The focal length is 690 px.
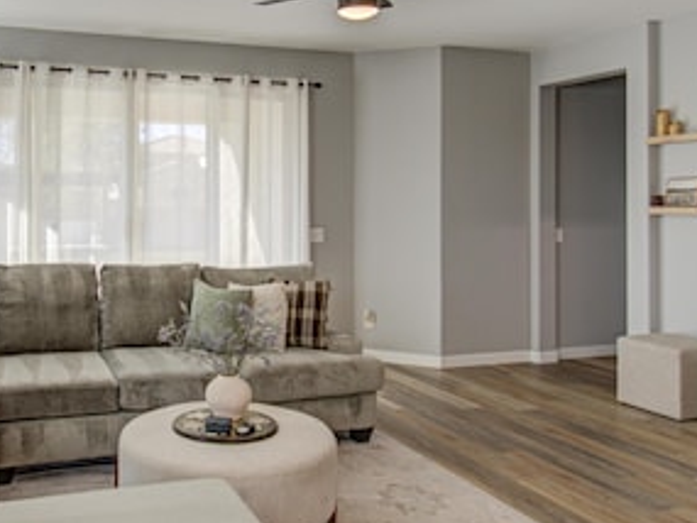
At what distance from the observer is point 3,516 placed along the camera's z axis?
1.81 m

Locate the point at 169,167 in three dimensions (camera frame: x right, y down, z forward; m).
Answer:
(-1.39, -0.73, 5.18)

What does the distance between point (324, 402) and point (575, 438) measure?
1.50 m

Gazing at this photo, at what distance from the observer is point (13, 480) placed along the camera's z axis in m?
3.24

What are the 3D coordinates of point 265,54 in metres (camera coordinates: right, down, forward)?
(-0.70, -1.71, 5.60)

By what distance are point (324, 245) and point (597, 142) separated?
2.66 meters

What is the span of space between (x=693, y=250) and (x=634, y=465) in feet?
6.19

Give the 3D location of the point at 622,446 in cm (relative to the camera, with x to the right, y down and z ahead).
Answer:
(145, 99, 439)

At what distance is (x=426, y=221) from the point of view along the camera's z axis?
601cm

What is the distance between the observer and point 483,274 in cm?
622

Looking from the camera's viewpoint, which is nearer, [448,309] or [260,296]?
[260,296]

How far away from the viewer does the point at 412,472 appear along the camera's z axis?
3.72 m

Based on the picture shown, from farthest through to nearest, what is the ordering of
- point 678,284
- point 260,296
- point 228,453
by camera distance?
point 678,284, point 260,296, point 228,453

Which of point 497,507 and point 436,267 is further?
point 436,267

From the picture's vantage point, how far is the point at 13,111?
15.0ft

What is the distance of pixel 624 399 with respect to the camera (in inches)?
207

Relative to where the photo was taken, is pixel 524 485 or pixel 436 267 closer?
pixel 524 485

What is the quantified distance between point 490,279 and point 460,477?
2.77 meters

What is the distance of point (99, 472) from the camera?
135 inches

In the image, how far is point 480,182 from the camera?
241 inches

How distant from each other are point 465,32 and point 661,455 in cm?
309

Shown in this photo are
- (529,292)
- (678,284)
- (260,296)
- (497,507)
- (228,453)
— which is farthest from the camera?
(529,292)

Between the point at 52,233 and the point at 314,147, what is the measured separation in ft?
7.49
